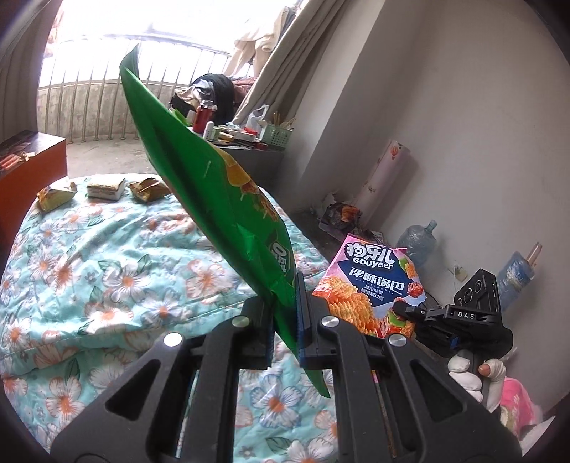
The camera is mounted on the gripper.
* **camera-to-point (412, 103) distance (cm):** 128
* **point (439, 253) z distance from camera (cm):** 133
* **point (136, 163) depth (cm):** 134
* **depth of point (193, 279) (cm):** 26
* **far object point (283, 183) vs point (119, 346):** point (283, 183)
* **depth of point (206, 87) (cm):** 122
